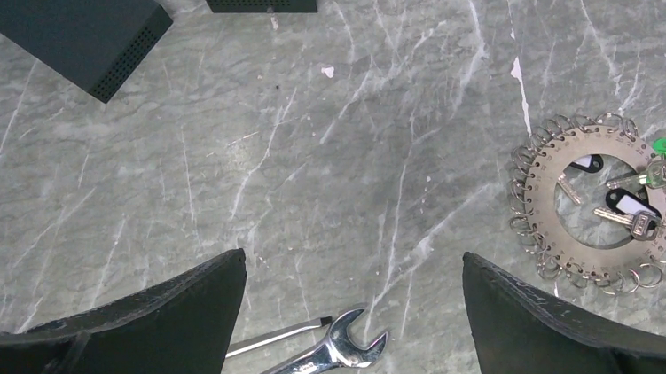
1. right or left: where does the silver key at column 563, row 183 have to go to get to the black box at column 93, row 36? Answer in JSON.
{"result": "left"}
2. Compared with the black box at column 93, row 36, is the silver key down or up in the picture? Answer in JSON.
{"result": "down"}
